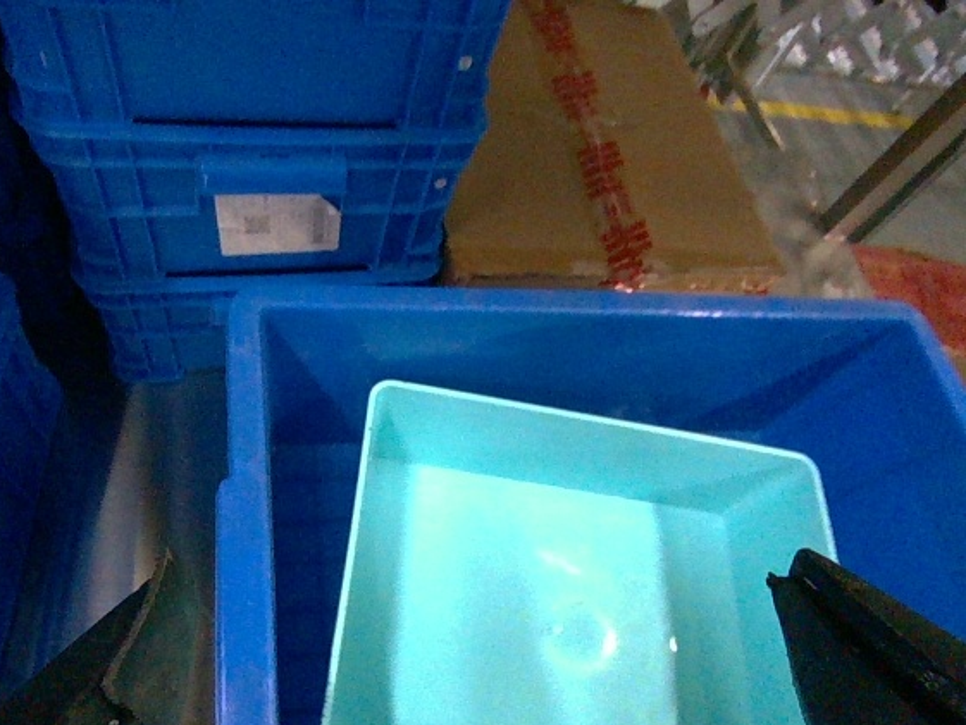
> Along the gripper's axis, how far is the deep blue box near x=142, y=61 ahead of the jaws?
0.400 m
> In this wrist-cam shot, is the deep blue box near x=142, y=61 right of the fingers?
no
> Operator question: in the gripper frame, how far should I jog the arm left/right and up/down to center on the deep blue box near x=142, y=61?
0.182 m to the left, then 0.049 m up
